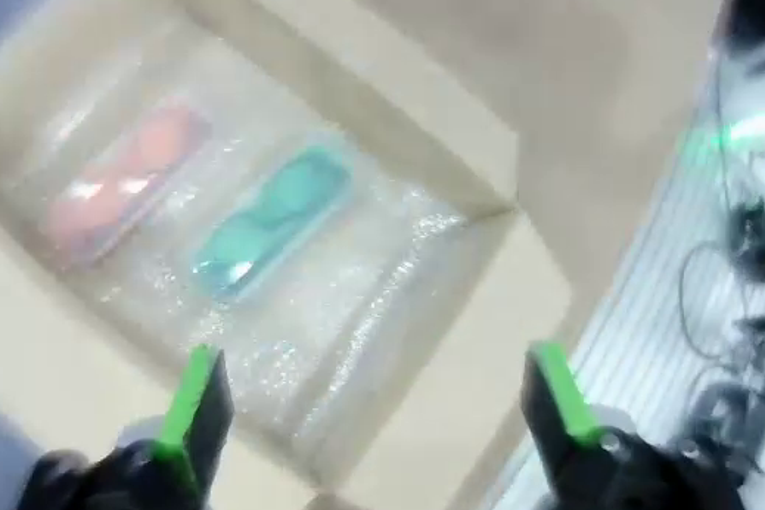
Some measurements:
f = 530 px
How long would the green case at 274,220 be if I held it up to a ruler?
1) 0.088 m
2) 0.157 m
2
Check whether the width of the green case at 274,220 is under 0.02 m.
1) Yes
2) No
2
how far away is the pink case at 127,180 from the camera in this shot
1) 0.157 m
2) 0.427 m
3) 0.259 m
2
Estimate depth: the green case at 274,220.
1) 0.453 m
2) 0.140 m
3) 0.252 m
1
